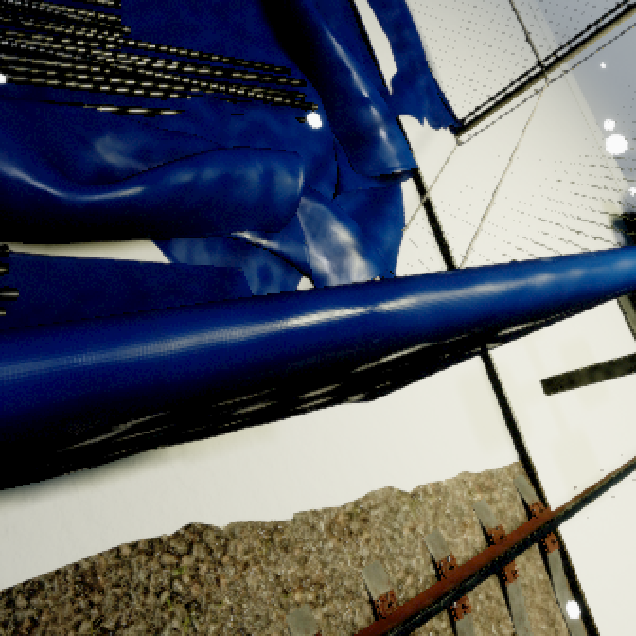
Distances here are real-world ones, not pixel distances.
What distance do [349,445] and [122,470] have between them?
6.31 feet

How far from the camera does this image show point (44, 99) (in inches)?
180

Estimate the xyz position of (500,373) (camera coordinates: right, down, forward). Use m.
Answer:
(1.94, 0.54, 6.59)

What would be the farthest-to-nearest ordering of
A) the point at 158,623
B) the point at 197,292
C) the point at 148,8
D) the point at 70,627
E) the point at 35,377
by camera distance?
the point at 148,8 > the point at 197,292 > the point at 158,623 > the point at 70,627 > the point at 35,377

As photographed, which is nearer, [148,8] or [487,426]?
[148,8]

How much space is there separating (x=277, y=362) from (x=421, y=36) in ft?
25.9

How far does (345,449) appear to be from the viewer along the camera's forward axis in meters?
5.30

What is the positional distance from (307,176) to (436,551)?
3.56 m

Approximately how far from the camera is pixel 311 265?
18.4ft

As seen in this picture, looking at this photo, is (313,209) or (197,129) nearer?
(197,129)

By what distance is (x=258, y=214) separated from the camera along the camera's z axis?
5.16 metres

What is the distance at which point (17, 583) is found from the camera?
370cm

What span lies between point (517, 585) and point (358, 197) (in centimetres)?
392

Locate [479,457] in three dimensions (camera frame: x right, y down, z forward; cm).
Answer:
(159, 131, 622)

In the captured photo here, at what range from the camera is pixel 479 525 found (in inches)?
230

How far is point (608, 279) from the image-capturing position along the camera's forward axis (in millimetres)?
2286

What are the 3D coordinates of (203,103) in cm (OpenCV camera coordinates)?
(-105, -199, 532)

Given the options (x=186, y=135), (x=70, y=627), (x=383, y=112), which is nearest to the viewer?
(x=70, y=627)

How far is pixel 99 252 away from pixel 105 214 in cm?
52

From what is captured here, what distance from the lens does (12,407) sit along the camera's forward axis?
3.30 ft

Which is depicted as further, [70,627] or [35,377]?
[70,627]

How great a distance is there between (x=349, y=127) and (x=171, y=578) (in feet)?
14.6

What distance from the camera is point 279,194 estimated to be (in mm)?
5201
